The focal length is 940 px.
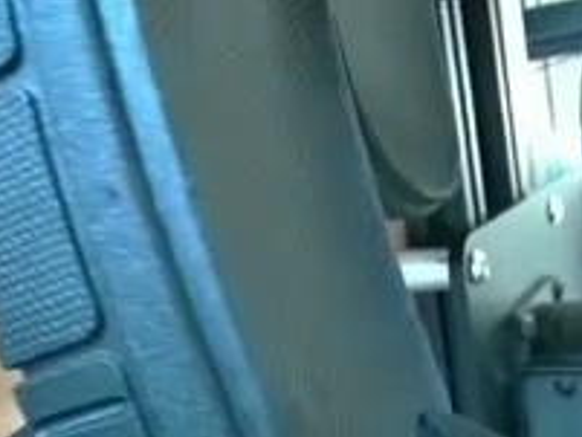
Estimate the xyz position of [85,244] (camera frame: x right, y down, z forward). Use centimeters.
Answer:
(-1.8, 0.2, 8.2)

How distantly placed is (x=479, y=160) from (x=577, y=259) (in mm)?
70

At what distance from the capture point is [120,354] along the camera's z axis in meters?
0.083

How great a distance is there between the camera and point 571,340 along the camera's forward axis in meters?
0.294

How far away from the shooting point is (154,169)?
8.2cm

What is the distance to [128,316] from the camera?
8.3cm

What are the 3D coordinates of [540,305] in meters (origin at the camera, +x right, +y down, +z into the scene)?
(0.079, 0.029, 0.311)

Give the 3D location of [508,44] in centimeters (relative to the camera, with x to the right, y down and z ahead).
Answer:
(7.5, -6.0, 34.8)

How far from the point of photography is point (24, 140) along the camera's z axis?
0.263 feet

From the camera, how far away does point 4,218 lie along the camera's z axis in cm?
8.2

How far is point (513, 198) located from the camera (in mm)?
335

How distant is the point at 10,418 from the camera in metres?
0.135

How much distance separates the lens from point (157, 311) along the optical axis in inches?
3.25

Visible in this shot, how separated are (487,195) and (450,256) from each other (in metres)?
0.049
